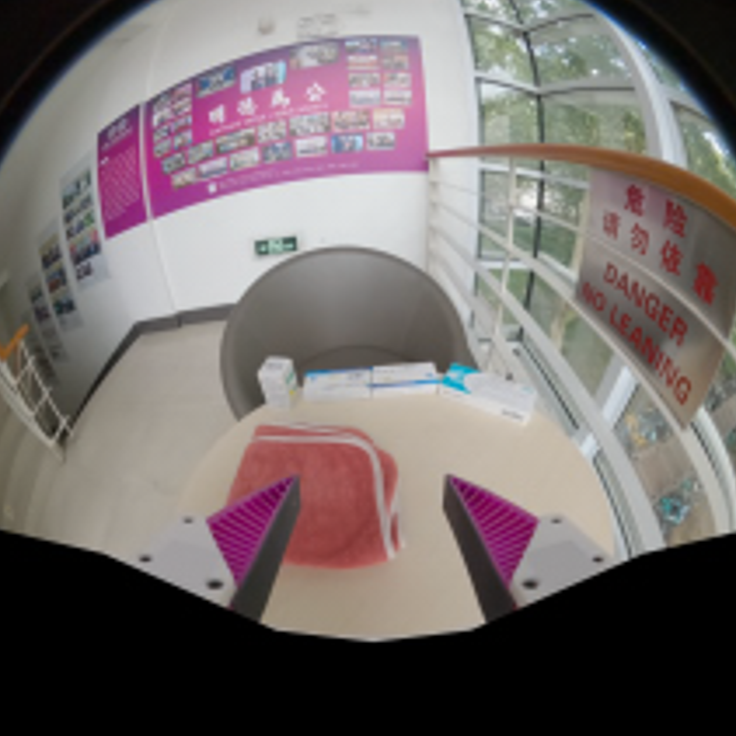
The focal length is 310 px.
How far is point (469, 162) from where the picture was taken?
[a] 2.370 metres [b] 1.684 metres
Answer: [b]
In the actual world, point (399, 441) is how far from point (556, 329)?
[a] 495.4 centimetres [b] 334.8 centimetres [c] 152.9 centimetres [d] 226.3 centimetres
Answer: [d]
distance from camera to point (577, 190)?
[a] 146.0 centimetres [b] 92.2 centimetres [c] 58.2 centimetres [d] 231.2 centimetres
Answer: [a]
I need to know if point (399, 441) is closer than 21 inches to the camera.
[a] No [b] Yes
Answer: [b]
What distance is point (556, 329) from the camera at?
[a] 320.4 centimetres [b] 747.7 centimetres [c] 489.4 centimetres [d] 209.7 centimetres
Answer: [d]
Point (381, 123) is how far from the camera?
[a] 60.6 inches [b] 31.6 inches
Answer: [a]
